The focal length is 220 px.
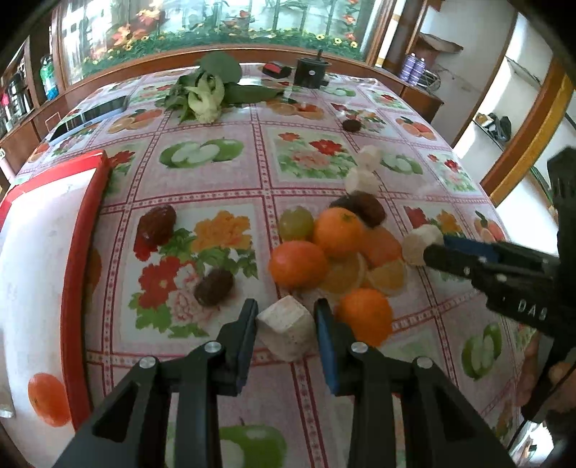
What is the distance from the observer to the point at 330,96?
13.53 inches

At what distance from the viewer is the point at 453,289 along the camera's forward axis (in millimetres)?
161

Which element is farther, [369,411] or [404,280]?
[404,280]

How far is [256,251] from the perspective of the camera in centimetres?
15.0

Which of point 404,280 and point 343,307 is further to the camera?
point 404,280

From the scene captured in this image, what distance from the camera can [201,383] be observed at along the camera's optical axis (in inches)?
2.26

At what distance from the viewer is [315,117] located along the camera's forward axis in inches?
10.78

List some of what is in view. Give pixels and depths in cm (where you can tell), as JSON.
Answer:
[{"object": "pale banana chunk", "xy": [286, 333], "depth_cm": 9.7}, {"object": "red tray", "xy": [77, 252]}]

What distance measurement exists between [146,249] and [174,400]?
10.2 centimetres

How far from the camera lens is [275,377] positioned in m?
0.110

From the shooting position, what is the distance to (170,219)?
13.8cm

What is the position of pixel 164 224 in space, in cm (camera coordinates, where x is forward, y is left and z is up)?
(13.5, 8.3, 1.6)

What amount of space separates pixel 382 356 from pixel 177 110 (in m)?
0.349

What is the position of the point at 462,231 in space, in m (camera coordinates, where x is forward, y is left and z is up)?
(0.205, -0.216, 0.020)

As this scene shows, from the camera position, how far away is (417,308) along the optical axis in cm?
14.6

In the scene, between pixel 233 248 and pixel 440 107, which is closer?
pixel 233 248

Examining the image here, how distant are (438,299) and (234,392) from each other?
0.568 feet

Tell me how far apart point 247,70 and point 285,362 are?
1.754ft
